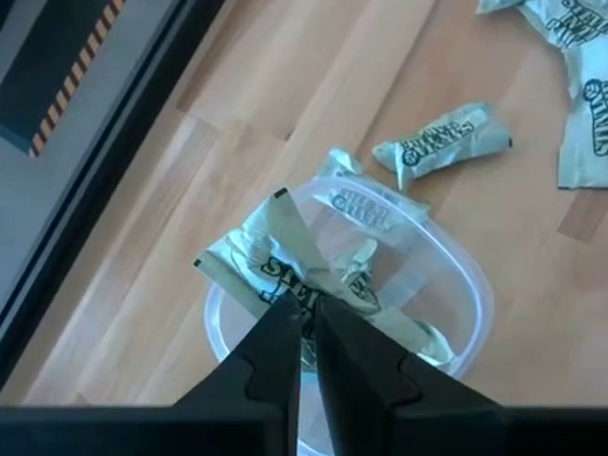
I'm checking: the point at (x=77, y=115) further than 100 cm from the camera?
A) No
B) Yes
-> B)
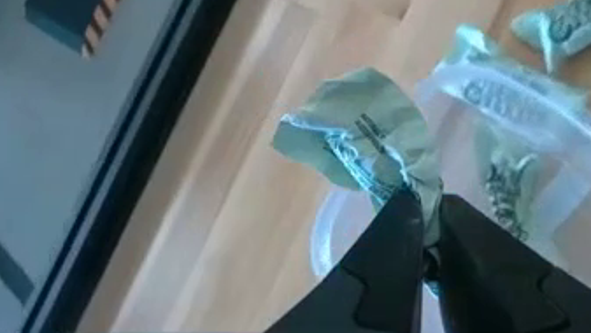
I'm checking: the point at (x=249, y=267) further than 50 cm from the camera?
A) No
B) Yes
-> A)
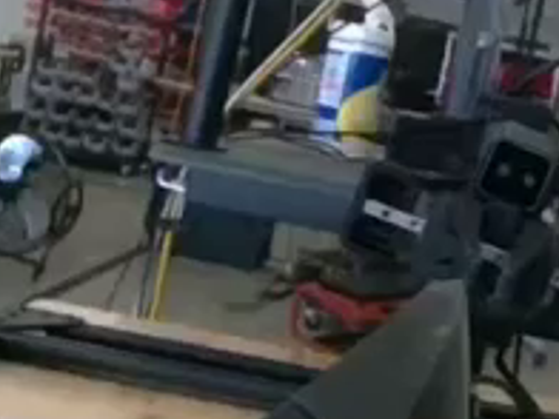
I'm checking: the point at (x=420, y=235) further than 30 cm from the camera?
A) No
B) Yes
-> B)
